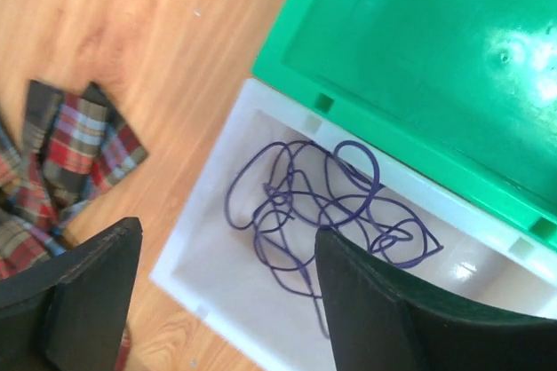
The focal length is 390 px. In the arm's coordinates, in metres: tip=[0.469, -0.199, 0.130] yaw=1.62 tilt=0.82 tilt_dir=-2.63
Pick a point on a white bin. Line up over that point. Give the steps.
White bin: at (489, 266)
Going straight down, the gripper lands at: (295, 191)
Offset right in the image ≈ 0.107 m
Offset up in the image ≈ -0.034 m
Image right, in the arm's axes = (cos(yaw), sin(yaw)) = (cos(1.62), sin(1.62)) = (-0.049, 0.999)
Image up, in the arm's axes = (-sin(yaw), cos(yaw)) = (-0.999, -0.049)
Move = offset right · image right + offset up · image up = 0.107 · (-0.049, 0.999) + (-0.034) · (-0.999, -0.049) = (0.029, 0.109) m
New position = tip + move = (0.469, -0.199) + (0.029, 0.109) = (0.498, -0.090) m
Distance to move = √(0.029² + 0.109²) = 0.113 m
Lined up already (within 0.02 m)? 0.113 ≥ 0.02, so no
